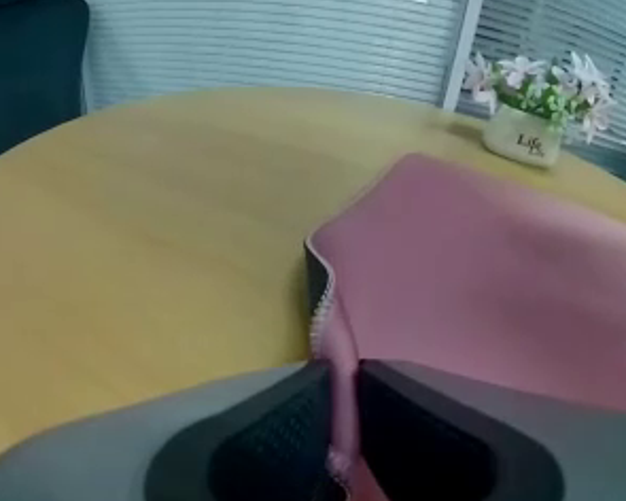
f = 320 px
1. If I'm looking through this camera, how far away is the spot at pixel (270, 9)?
The depth is 63.3 centimeters.
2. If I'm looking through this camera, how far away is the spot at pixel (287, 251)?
The depth is 22.1 centimeters.
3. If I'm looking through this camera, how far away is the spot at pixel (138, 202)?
The depth is 24.7 centimeters.
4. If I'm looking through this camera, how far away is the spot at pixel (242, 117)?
The depth is 44.6 centimeters.
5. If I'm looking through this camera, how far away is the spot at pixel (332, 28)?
The depth is 64.1 centimeters.
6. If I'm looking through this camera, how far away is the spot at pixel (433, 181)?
The depth is 30.7 centimeters.
